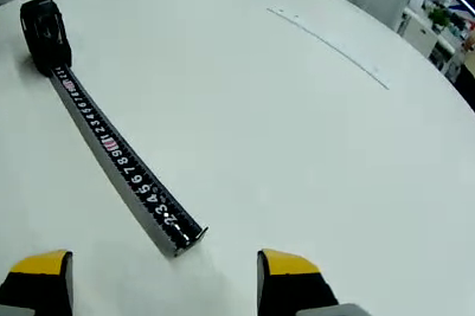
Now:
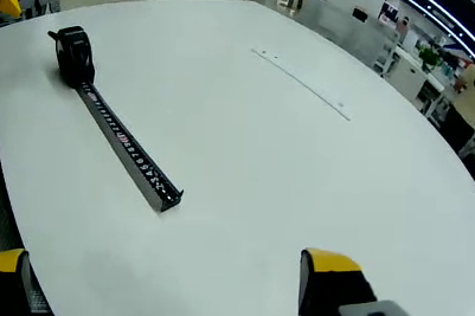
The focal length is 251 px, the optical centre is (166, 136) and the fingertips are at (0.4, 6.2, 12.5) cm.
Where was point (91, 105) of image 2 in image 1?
[67, 97]
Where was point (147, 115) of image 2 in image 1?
[140, 99]
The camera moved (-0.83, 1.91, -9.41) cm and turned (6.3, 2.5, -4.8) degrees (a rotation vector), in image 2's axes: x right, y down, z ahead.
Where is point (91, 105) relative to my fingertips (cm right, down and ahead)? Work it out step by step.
Same point in image 1: (67, 97)
Lens distortion: too large to triangulate
Depth ≈ 33.6 cm
Right of the camera ≈ -10.3 cm
Down from the camera ≈ -4.3 cm
From the fingertips = (right, down, depth) - fingertips = (-10.3, -4.3, 33.6) - (0.4, 6.2, 12.5) = (-10.7, -10.5, 21.1) cm
Between the fingers? no
